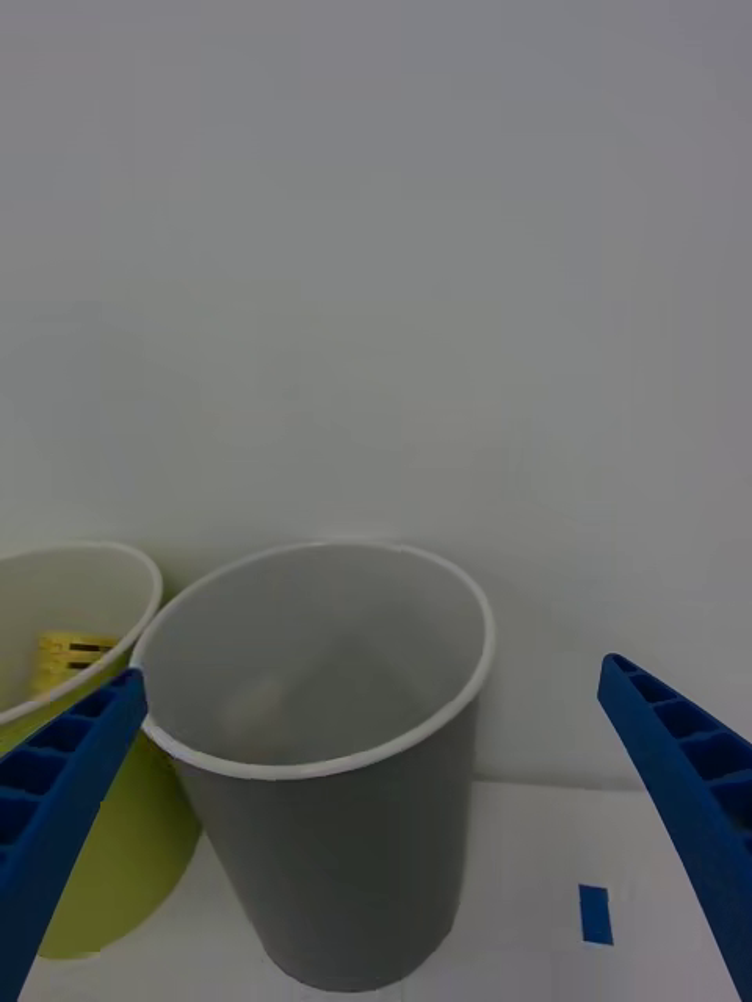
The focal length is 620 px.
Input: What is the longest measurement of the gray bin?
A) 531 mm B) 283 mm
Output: B
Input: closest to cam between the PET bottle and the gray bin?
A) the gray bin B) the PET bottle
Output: A
